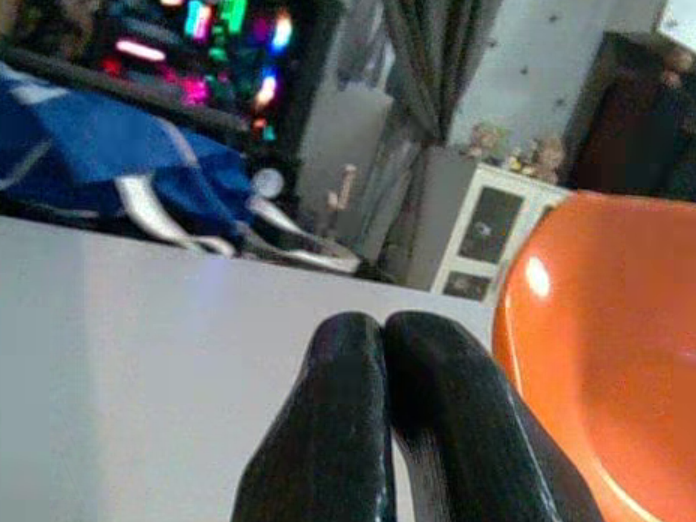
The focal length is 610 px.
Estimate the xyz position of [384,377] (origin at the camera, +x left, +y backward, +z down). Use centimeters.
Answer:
(-0.5, -8.0, 1.5)

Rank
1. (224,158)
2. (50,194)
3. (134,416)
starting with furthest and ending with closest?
(224,158), (50,194), (134,416)

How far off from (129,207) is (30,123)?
12.5 cm

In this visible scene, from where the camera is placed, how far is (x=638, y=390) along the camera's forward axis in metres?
0.24

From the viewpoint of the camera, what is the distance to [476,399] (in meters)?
0.07

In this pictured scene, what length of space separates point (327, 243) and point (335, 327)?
77.0cm

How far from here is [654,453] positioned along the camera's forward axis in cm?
22.6

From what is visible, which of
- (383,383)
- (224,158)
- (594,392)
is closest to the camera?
(383,383)

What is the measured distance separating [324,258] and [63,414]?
530 mm

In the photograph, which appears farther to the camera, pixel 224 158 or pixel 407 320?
pixel 224 158

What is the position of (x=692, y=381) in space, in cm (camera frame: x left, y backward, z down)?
(-14.2, -24.9, 5.0)

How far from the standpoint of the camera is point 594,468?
8.66 inches

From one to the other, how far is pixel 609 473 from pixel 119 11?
1.06m

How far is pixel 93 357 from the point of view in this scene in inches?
14.58

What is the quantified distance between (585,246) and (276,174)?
0.75 m

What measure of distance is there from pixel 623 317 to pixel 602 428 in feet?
0.17

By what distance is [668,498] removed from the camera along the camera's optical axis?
0.21m

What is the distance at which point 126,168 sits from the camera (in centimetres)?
66.7

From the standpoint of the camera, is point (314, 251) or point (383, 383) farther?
point (314, 251)

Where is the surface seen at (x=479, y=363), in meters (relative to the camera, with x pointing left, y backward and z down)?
(-0.017, -0.077, 0.013)

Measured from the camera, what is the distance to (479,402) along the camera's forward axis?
0.228 feet

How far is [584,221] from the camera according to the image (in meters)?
0.26

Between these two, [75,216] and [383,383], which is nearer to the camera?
[383,383]
